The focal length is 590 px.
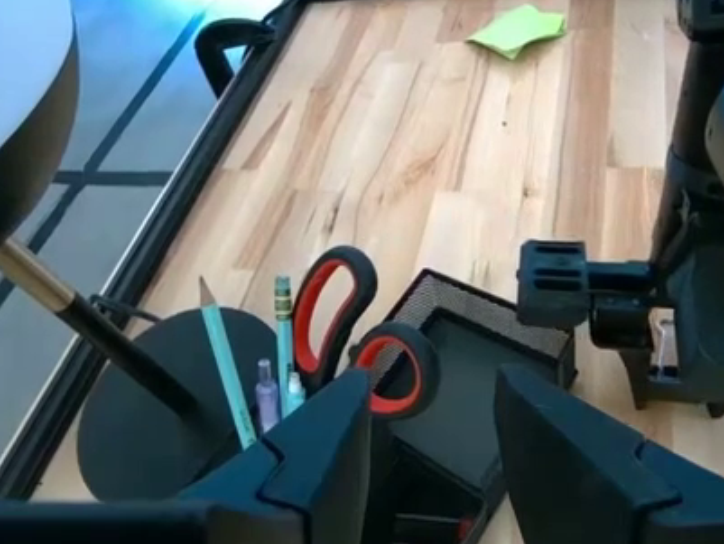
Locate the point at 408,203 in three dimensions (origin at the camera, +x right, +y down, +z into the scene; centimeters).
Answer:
(3.9, -5.6, 48.1)

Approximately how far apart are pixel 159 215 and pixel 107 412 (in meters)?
0.199

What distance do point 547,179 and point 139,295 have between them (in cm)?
34.2

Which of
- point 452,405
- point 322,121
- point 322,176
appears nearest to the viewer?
point 452,405

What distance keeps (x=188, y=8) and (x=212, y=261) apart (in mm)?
2744

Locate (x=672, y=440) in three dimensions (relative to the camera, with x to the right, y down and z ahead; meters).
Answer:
(0.173, 0.093, 0.314)

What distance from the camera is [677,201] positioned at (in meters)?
0.241

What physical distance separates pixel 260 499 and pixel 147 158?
7.394ft

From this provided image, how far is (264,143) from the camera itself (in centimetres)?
58.3

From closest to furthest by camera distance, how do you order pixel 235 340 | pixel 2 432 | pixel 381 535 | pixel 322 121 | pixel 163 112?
pixel 381 535
pixel 235 340
pixel 322 121
pixel 2 432
pixel 163 112

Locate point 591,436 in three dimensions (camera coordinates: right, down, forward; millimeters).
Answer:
(29, 21, 73)

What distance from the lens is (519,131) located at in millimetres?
501

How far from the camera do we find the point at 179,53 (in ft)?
8.456

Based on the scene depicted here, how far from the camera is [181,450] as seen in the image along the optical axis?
36.1 cm

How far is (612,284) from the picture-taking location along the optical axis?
27.6 cm

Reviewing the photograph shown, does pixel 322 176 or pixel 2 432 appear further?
pixel 2 432

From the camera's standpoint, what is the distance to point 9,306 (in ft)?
5.994

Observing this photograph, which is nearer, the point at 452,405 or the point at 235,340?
the point at 452,405

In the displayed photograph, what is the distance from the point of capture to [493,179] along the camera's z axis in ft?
1.550

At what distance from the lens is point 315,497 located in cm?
6.1

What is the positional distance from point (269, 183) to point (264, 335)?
7.45 inches

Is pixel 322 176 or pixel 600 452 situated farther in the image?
pixel 322 176
